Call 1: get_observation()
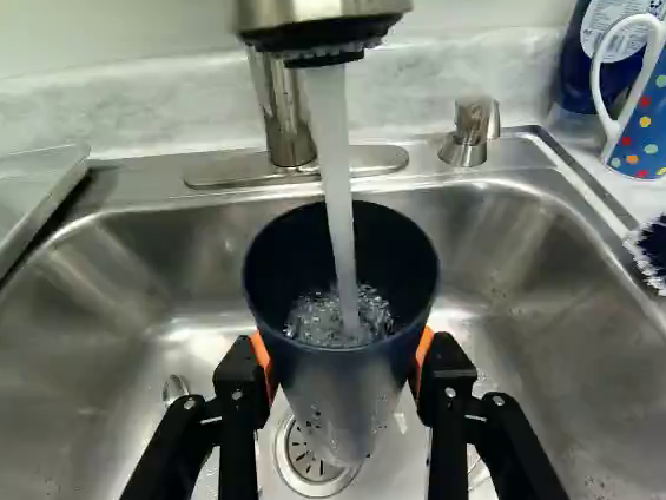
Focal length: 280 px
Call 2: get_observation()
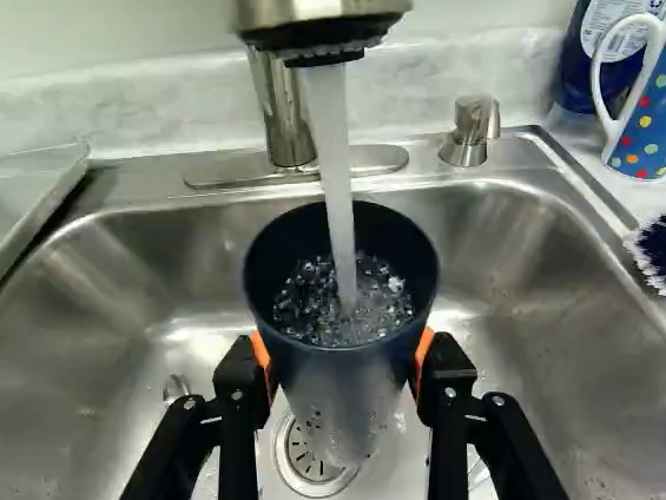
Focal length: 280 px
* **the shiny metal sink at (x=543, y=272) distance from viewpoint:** 291 millimetres.
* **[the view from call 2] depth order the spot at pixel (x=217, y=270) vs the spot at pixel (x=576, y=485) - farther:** The spot at pixel (x=217, y=270).
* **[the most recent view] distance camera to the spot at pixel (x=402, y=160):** 326 millimetres.
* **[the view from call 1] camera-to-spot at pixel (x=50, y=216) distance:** 304 millimetres.
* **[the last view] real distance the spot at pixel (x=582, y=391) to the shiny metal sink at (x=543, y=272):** 116 millimetres.
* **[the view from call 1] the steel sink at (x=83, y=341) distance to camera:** 310 millimetres.
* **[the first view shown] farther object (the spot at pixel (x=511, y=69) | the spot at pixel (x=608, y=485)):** The spot at pixel (x=511, y=69).
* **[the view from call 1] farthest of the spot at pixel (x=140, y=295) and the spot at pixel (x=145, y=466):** The spot at pixel (x=140, y=295).
